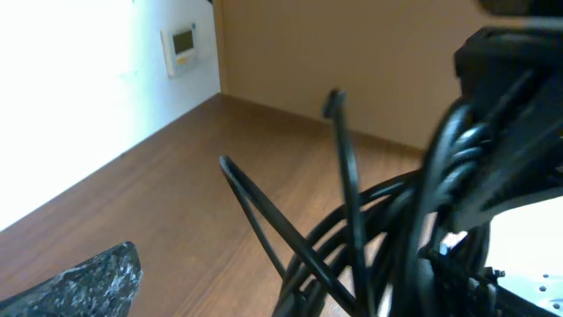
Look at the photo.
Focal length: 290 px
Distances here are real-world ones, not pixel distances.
Query: How far is the spot at [69, 103] from the spot at [114, 298]? Tell me briefly.
Result: Roughly 64.6 cm in a straight line.
Query: What depth does the camera see the spot at [69, 103] at? Tell me briefly.
Result: 57.7 cm or so.
Query: Tell me how far into the scene the spot at [114, 298] sits, measured from the camera. Tell me briefly.
Result: Somewhere near 8.1 cm.
Query: What is the depth value of the spot at [360, 130]? Tell me briefly.
Result: About 89.7 cm from the camera.
Query: How far back from the lens is the spot at [531, 298]? Tell me briefly.
Result: Somewhere near 28.5 cm.
Query: Tell which is farther away: the spot at [228, 123] or the spot at [163, 211]. Answer in a sentence.
Result: The spot at [228, 123] is further away.
Query: Can you tell how far the spot at [449, 52] is from the camera? Tell me briefly.
Result: 67.6 cm.
